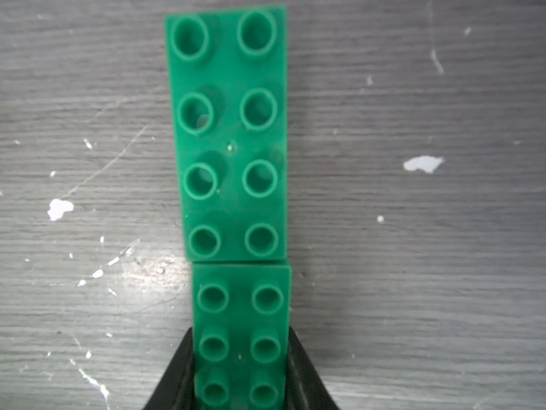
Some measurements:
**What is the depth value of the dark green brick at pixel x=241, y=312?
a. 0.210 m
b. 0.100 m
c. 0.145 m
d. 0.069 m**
d

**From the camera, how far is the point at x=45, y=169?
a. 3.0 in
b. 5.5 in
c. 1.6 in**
a

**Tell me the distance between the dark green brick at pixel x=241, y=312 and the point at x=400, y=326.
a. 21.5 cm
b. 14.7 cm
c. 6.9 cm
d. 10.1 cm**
c

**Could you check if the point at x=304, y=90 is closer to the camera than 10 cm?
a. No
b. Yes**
b

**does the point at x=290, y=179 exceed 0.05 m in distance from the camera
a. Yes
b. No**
a

